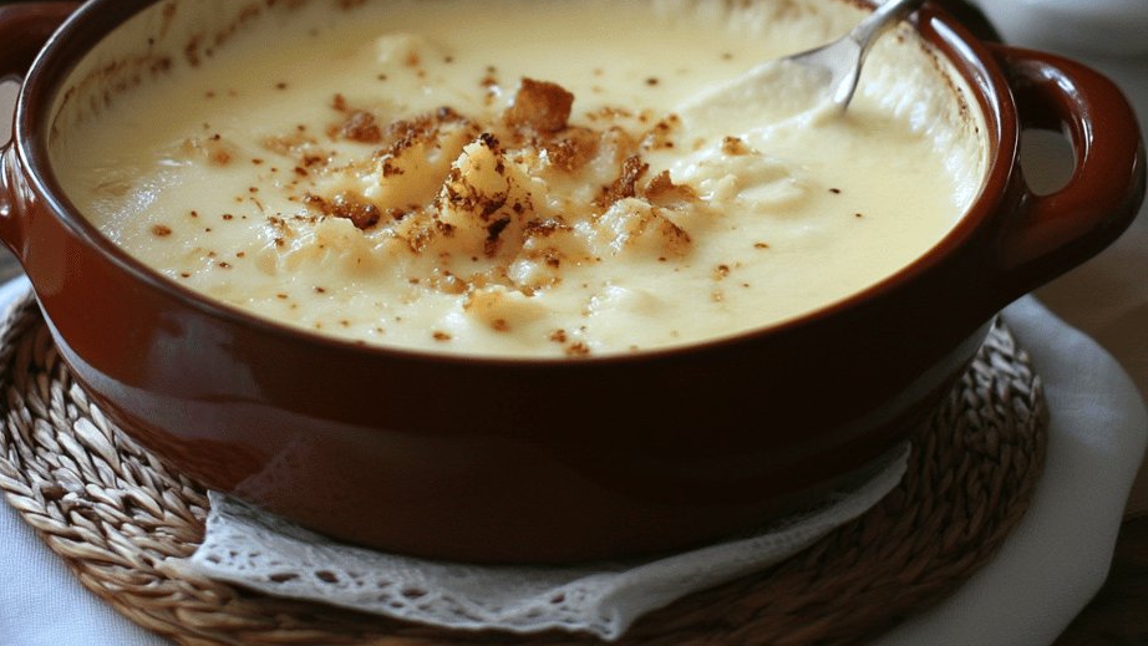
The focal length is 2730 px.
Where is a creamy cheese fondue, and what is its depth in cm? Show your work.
Location: (511, 154)
Opposite edges: (51, 142), (983, 161)
Span in the image = sqrt((983 - 51)^2 + (161 - 142)^2) = 932 px
Real span: about 18.3 cm
Depth = focal length * real span / span in the image = 2730 * 18.3 / 932 = 53.6 cm
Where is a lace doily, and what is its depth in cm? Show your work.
Location: (499, 588)
Opposite edges: (198, 573), (902, 476)
Span in the image = sqrt((902 - 198)^2 + (573 - 476)^2) = 711 px
Real span: about 12.1 cm
Depth = focal length * real span / span in the image = 2730 * 12.1 / 711 = 46.5 cm
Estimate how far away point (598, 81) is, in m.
0.577
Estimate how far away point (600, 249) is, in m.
0.511
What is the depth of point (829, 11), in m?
0.567
